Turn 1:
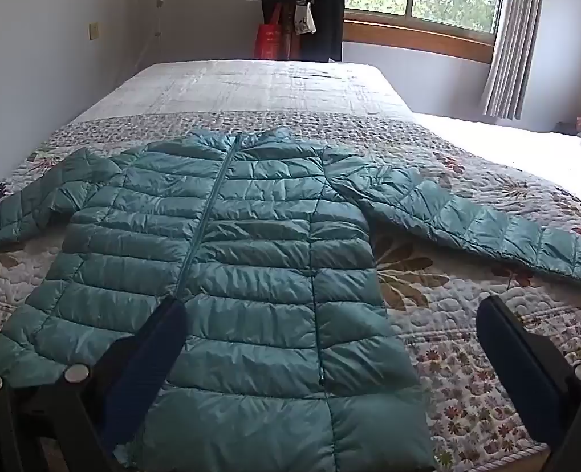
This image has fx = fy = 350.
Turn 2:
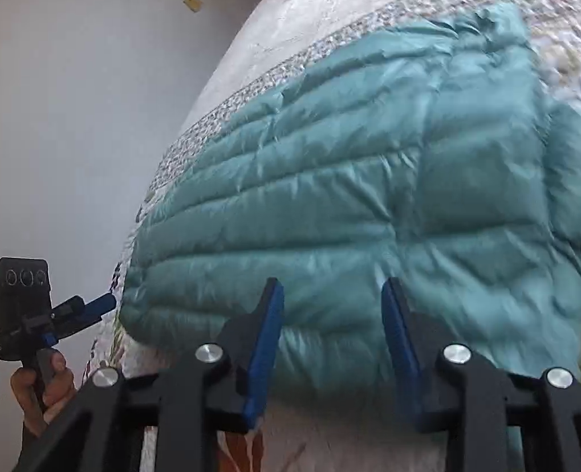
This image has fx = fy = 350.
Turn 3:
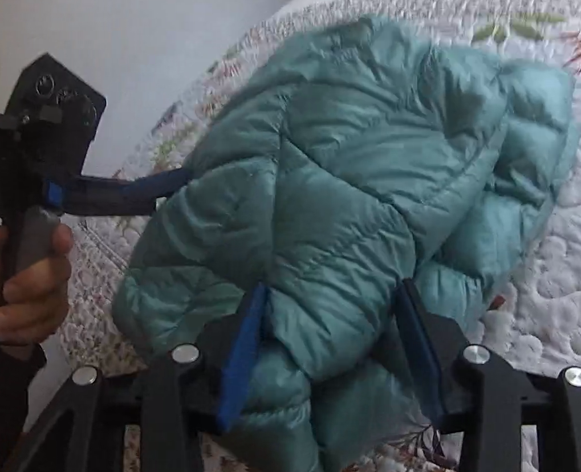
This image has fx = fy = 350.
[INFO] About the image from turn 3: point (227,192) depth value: 15.4 cm
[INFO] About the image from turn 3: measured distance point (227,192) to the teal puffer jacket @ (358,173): 5.9 cm
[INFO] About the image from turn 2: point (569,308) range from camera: 10.5 cm
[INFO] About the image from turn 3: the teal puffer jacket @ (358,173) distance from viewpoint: 13.5 cm
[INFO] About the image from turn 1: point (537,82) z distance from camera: 191.2 cm
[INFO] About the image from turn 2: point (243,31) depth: 96.0 cm
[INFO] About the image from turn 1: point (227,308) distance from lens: 35.0 cm
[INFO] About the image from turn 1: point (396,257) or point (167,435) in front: Point (167,435)
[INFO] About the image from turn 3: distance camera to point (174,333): 14.2 cm
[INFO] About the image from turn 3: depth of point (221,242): 15.0 cm
